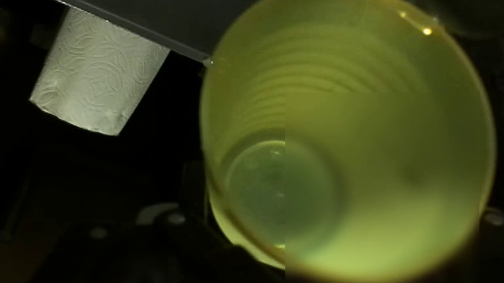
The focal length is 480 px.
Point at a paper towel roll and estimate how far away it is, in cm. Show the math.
Pixel: (104, 61)
Endpoints: (48, 54), (142, 96)
Apparent size = sqrt((142 - 48)^2 + (96 - 54)^2) = 103 px
Real size ≈ 12.8 cm
Distance = focal length * real size / apparent size = 480 * 12.8 / 103 = 59.7 cm
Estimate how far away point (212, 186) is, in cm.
13.9
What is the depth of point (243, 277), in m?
0.091
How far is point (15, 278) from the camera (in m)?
0.625
